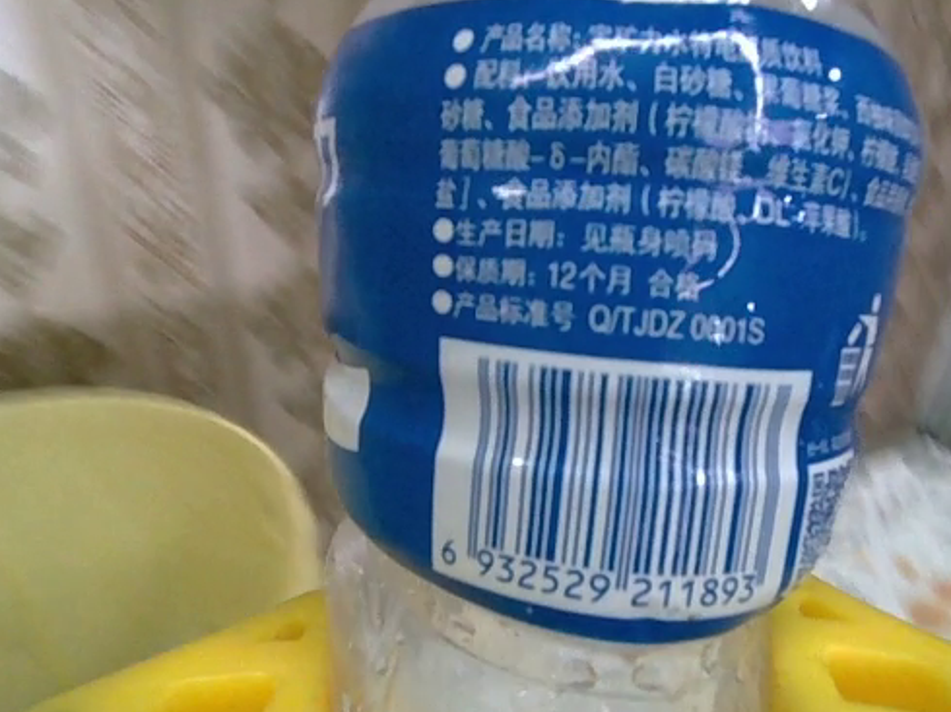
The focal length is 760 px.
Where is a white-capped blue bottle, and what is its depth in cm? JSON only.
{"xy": [622, 150], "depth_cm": 5.5}
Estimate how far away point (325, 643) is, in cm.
7.7
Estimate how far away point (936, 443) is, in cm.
86.0
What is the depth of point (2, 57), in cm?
33.1
